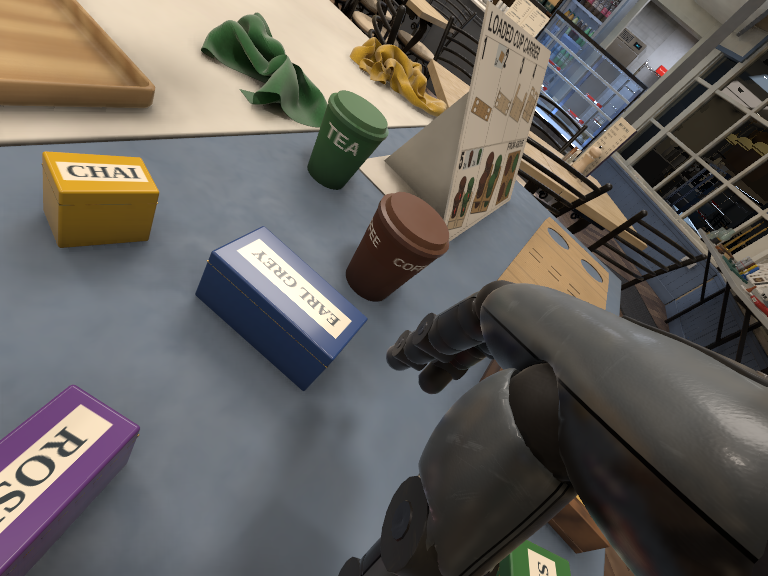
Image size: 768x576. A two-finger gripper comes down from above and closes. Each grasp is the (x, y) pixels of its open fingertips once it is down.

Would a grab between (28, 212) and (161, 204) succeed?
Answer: Yes

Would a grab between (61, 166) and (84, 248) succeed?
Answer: Yes

